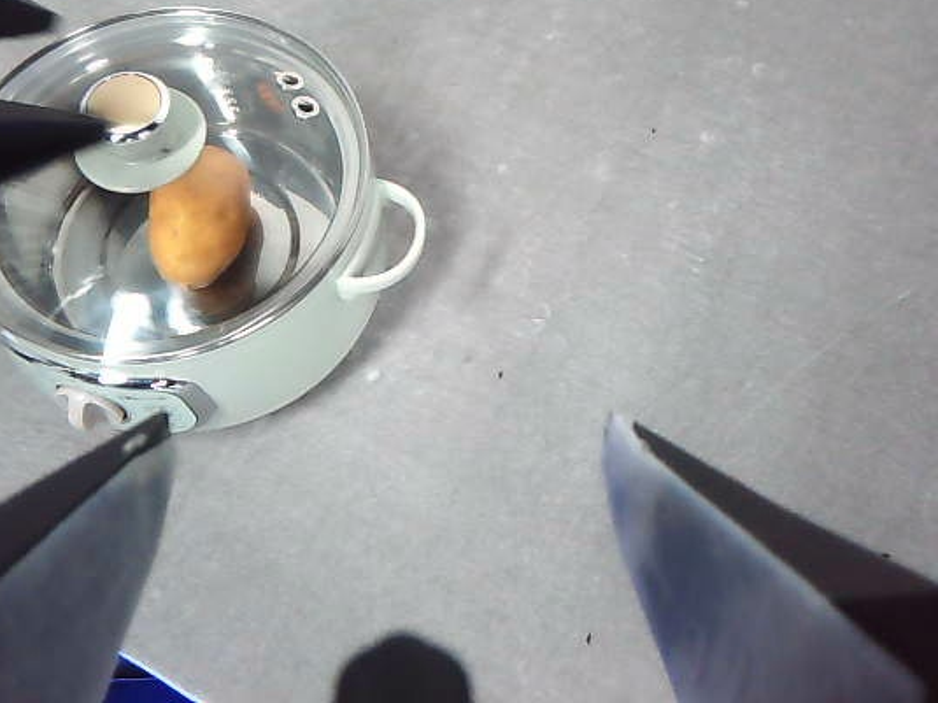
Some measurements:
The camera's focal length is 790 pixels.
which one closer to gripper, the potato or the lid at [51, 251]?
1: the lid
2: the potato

2: the potato

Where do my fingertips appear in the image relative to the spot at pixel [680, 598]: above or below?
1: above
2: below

1: above

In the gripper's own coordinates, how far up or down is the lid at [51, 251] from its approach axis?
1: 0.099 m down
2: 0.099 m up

1: 0.099 m down

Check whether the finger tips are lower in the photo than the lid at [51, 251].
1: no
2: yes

2: yes

